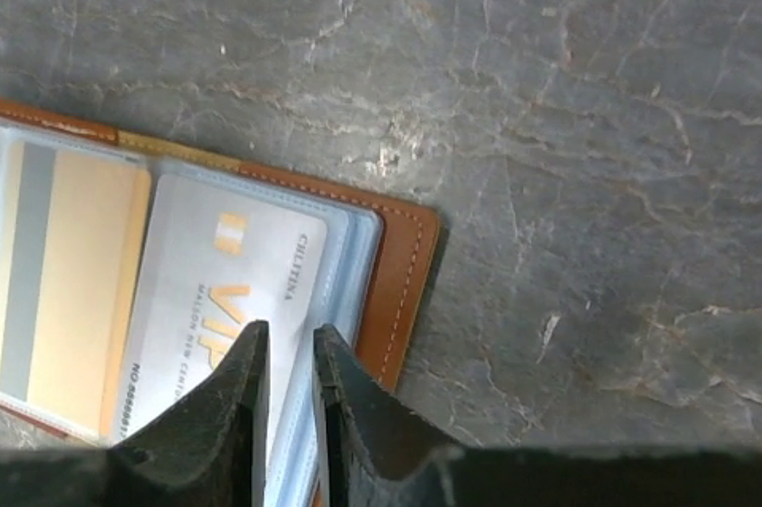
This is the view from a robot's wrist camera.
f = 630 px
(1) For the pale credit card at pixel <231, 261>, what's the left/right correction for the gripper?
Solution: Roughly 0.016 m left for the pale credit card at pixel <231, 261>.
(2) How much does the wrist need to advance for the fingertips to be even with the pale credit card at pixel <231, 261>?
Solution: Roughly 0.029 m.
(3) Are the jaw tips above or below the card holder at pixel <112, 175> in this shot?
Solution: In the shot, the jaw tips are below the card holder at pixel <112, 175>.
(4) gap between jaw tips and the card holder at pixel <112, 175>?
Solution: Roughly 0.080 m.
